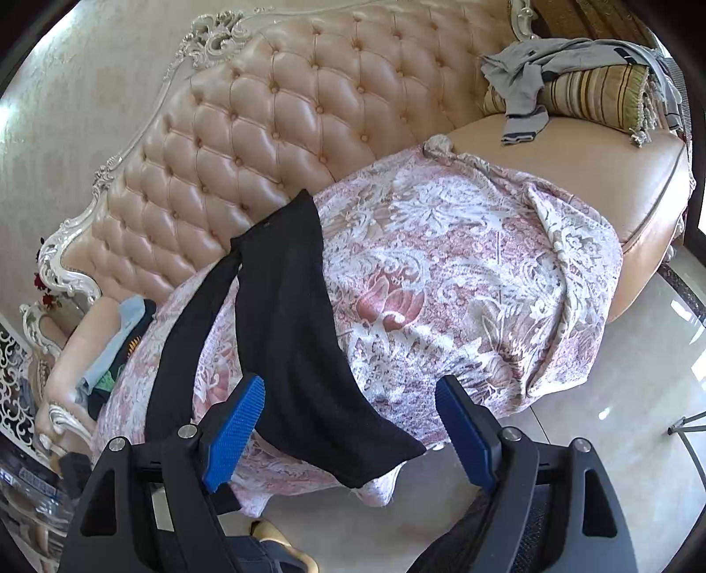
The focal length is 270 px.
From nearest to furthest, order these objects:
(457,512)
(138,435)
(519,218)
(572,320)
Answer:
(572,320) → (519,218) → (138,435) → (457,512)

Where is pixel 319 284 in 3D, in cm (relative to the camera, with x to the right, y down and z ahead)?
(-3.0, -1.9, 28.3)

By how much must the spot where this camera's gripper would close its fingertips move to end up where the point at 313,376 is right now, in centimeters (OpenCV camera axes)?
(-3.0, 2.5, 9.0)

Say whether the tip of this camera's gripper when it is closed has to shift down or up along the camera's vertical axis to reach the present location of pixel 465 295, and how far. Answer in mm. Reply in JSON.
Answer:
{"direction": "up", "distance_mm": 42}

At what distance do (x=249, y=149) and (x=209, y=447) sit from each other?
77.3 cm

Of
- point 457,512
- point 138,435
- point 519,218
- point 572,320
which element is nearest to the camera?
point 572,320

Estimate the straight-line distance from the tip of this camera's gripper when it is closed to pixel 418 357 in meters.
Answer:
0.087

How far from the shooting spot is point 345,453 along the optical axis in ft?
0.692

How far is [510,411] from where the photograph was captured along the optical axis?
268mm

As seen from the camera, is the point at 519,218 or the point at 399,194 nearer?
the point at 519,218

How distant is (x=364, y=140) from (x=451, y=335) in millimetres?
665

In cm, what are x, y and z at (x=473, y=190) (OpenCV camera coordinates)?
(15.6, -14.0, 29.3)

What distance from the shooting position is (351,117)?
0.618m

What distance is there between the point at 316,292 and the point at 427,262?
0.374 ft

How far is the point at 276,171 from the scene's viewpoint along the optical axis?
0.678m

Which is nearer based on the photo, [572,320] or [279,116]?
[572,320]

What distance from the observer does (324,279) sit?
0.944 ft

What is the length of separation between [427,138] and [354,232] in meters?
0.556

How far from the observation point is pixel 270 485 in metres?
0.315

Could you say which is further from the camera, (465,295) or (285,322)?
(285,322)

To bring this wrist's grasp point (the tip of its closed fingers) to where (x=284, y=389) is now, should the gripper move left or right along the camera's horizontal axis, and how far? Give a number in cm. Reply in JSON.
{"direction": "left", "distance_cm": 5.7}

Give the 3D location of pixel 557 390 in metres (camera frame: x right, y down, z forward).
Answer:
(0.246, 0.104, 0.238)

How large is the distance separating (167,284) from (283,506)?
81.5cm

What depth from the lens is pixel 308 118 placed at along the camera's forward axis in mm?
608

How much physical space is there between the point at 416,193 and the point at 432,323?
0.218 meters

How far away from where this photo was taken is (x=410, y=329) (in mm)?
209

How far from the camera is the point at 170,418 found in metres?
0.310
